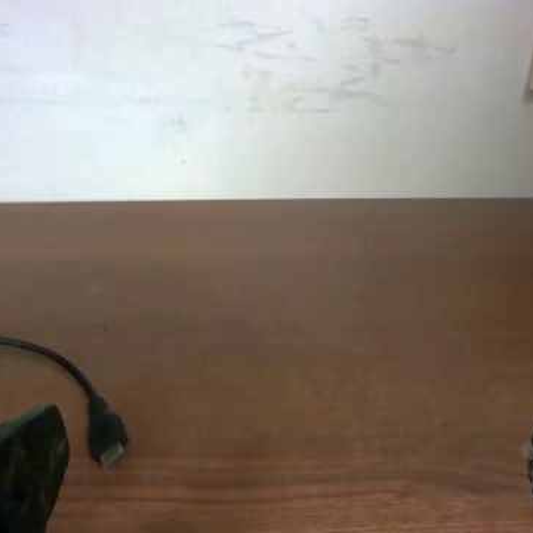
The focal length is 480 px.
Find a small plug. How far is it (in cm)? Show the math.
Pixel: (105, 430)
Edge pixels: (88, 433), (125, 433)
Size in the image = 125 - 88 = 37 px
Actual size ≈ 2.3 cm
Distance from the camera = focal length × actual size / size in the image = 480 × 2.3 / 37 = 29.8 cm
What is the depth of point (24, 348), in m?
0.371
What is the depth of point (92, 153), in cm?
59.3
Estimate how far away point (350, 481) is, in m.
0.277
